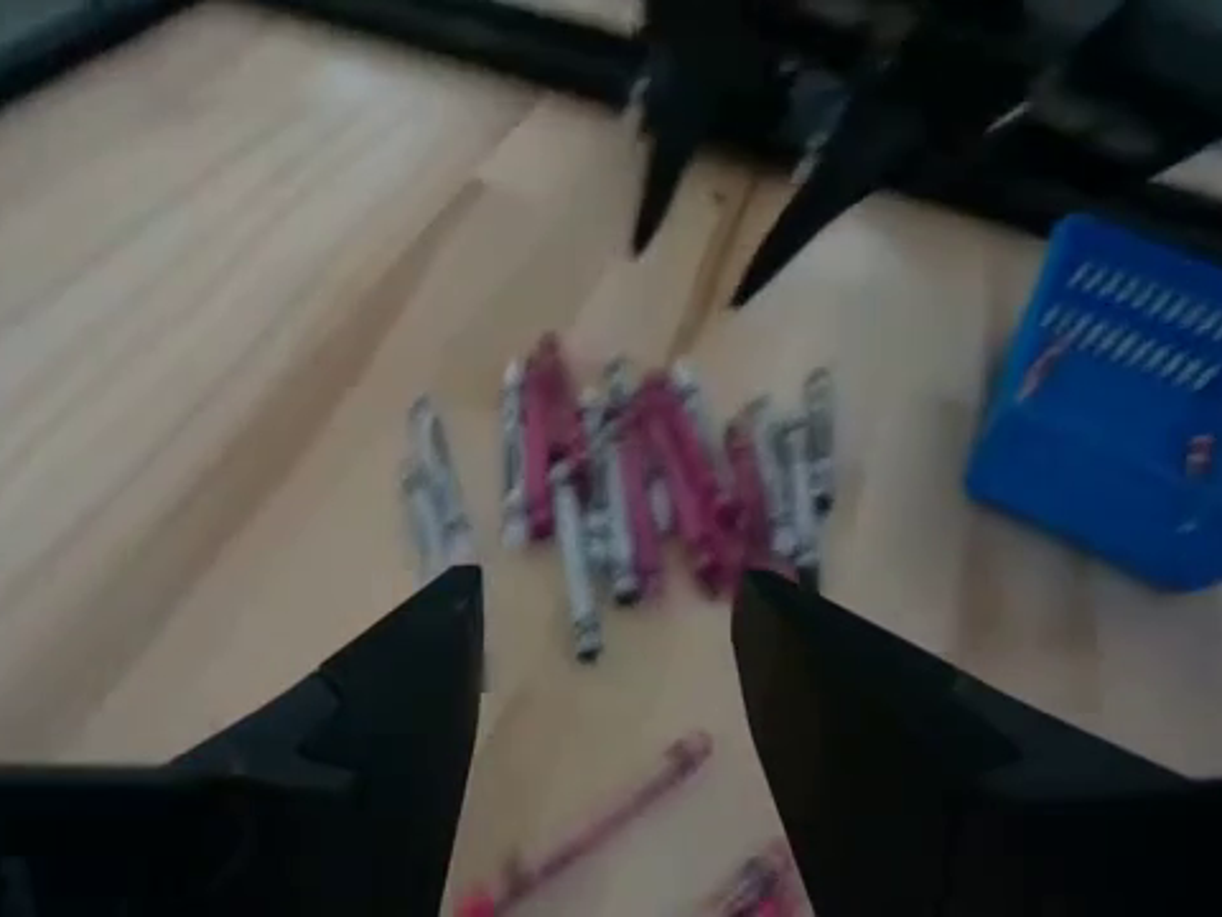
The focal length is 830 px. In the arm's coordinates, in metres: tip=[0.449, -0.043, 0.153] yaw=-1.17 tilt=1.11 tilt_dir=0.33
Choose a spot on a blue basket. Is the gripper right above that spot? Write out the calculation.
Blue basket: at (1159, 429)
Going straight down, the gripper lands: below the image
Error right in the image ≈ 0.291 m
Error up in the image ≈ 0.208 m
Image right, in the arm's axes = (cos(yaw), sin(yaw)) = (cos(-1.17), sin(-1.17)) = (0.390, -0.921)
Image up, in the arm's axes = (-sin(yaw), cos(yaw)) = (0.921, 0.390)
Move = error right * image right + error up * image up = 0.291 * (0.390, -0.921) + 0.208 * (0.921, 0.390) = (0.305, -0.187) m
New position = tip + move = (0.449, -0.043) + (0.305, -0.187) = (0.754, -0.230) m
Distance to move = sqrt(0.305^2 + (-0.187)^2) = 0.358 m
Lined up (within 0.02 m)? 0.358 >= 0.02, so no
